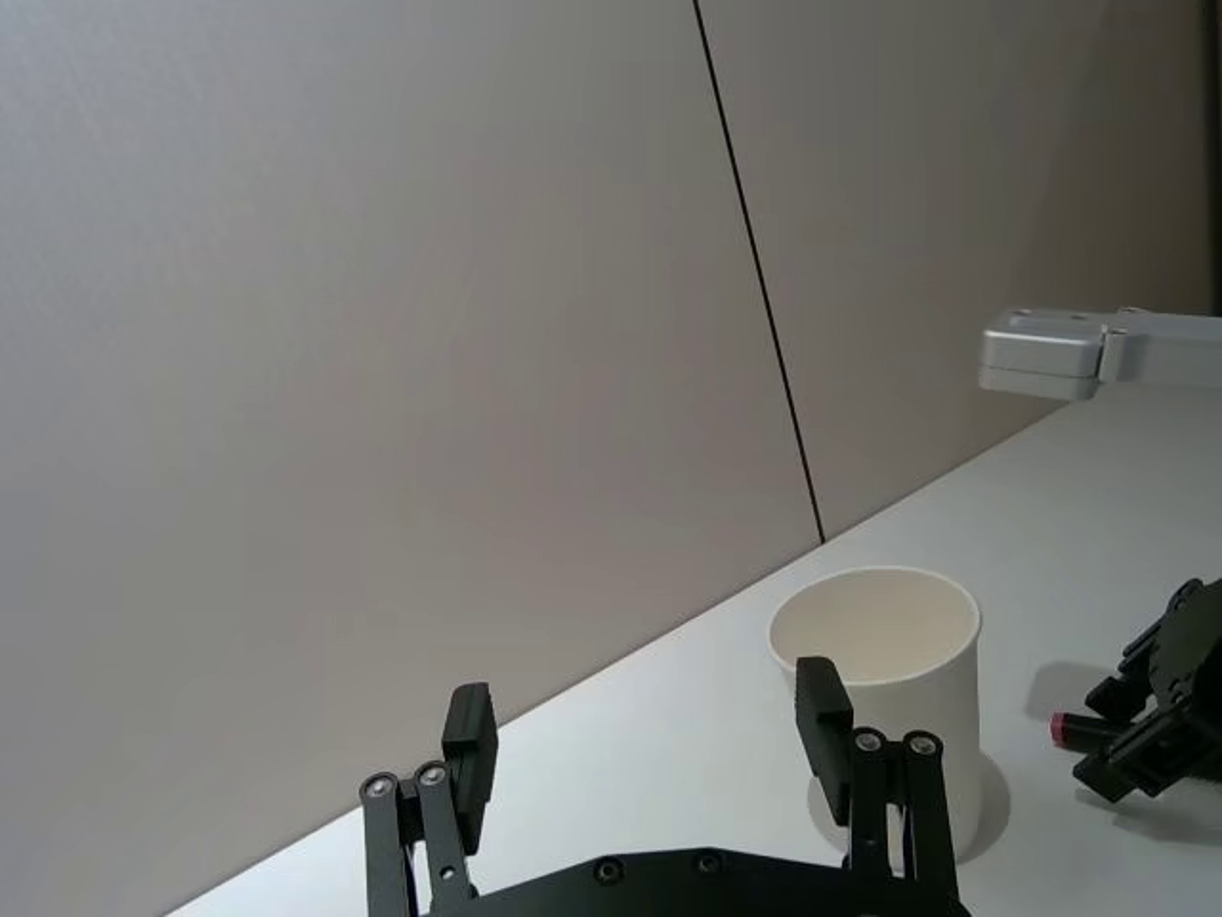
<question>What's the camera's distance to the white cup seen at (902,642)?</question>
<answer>35.8 cm</answer>
